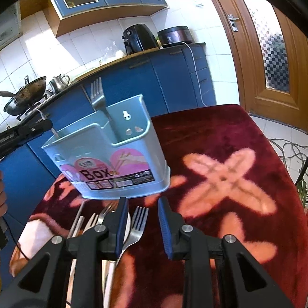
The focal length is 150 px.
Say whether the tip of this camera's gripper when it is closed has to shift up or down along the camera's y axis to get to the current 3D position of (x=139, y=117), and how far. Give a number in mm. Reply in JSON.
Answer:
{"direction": "up", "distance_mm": 100}

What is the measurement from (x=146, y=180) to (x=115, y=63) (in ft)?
2.31

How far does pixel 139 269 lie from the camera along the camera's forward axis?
12.9 centimetres

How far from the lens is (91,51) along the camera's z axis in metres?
0.94

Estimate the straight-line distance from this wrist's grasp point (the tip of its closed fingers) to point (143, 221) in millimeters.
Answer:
72

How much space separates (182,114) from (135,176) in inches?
11.10

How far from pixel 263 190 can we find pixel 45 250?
9.39 inches

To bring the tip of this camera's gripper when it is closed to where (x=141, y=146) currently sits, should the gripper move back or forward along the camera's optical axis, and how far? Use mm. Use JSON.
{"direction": "forward", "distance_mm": 54}

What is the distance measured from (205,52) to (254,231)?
1574mm

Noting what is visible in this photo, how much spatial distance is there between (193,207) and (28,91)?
0.88 meters

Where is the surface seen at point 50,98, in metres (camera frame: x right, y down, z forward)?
(-0.457, -0.265, 0.500)

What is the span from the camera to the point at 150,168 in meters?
0.20

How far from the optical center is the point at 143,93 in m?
0.84

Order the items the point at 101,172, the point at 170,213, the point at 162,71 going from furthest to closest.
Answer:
the point at 162,71
the point at 101,172
the point at 170,213

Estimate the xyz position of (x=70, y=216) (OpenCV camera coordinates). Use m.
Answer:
(-0.162, 0.121, 0.231)

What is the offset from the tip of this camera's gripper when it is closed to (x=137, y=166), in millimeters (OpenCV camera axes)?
(-13, -29, 72)

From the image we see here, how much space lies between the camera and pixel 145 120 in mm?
215

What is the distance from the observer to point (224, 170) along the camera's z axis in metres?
0.21

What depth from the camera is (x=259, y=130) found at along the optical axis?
25.7 centimetres

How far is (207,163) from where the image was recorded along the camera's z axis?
0.790ft

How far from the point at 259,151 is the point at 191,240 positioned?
23.6cm

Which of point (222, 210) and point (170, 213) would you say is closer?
point (170, 213)

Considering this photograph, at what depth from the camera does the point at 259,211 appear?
0.14 metres

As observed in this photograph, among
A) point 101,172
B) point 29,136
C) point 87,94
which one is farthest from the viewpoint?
point 87,94

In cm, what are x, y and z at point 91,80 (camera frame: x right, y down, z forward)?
(-30.4, -37.6, 61.1)

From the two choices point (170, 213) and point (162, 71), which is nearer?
point (170, 213)

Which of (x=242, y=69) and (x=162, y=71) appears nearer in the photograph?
(x=162, y=71)
